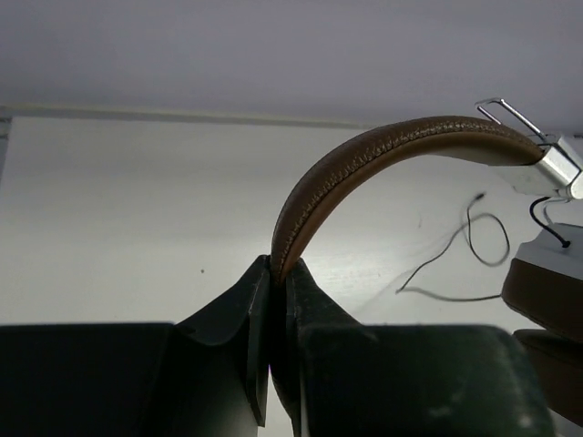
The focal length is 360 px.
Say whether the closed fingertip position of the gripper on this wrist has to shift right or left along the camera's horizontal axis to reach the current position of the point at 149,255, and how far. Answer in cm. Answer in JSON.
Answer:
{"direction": "left", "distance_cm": 20.1}

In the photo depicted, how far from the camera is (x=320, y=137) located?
0.646 meters

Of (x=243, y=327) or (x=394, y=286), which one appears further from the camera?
(x=394, y=286)

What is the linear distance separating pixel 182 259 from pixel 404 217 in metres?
0.377

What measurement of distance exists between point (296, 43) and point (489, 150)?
1.397ft

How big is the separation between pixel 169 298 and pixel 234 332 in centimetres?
46.5

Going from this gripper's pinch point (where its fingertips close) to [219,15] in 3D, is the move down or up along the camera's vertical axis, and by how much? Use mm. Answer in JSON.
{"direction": "up", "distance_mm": 272}

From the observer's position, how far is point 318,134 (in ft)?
2.124

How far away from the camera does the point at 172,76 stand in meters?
0.518

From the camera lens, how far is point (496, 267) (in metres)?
0.628

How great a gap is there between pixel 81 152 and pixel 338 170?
1.802 ft

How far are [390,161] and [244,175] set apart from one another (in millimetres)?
484

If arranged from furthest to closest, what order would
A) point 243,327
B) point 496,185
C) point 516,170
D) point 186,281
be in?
point 496,185, point 186,281, point 516,170, point 243,327

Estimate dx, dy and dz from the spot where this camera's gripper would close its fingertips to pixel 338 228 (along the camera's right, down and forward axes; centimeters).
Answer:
(7.9, -0.9, 43.9)

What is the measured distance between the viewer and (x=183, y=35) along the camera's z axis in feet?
1.495

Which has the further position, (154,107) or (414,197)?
(414,197)

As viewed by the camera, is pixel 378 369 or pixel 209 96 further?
pixel 209 96

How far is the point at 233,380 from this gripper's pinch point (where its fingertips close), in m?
0.096

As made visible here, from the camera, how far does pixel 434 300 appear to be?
581mm

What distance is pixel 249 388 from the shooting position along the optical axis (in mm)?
70

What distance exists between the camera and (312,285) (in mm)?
107

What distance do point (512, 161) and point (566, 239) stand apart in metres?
0.053

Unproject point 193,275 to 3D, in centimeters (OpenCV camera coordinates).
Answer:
(-14.5, 7.5, 51.4)

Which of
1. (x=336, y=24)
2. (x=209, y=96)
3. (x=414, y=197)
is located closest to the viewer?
(x=336, y=24)

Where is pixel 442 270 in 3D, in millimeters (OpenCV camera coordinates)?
(252, 80, 603)

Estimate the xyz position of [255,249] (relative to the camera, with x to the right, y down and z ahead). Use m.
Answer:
(-0.059, 0.040, 0.547)

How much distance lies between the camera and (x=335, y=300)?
1.792ft
